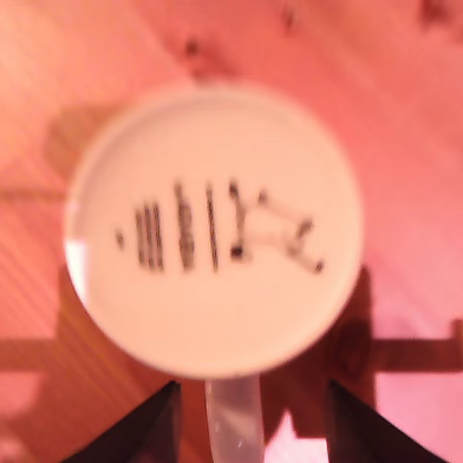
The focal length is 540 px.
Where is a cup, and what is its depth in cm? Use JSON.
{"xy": [214, 207], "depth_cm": 12.9}
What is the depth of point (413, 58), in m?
0.21
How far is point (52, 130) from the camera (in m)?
0.21
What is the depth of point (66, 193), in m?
0.21
